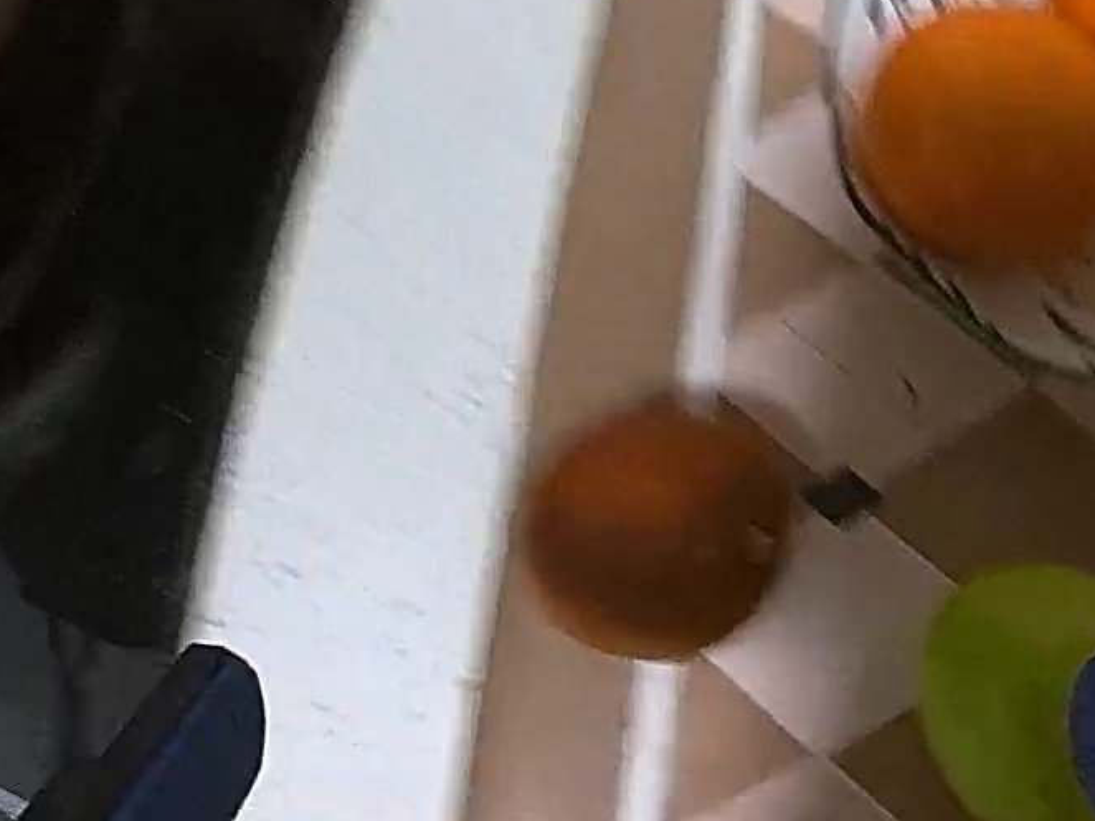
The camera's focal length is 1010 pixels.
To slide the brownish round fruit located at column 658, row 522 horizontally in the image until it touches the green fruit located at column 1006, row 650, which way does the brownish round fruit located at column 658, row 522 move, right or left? Right
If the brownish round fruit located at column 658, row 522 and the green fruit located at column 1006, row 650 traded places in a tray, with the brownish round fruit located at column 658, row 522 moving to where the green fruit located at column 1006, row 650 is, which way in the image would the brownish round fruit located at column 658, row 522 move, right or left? Right
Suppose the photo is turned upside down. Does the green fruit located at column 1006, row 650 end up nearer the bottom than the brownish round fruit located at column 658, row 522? No
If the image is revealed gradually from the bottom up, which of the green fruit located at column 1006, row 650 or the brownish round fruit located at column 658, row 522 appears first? The green fruit
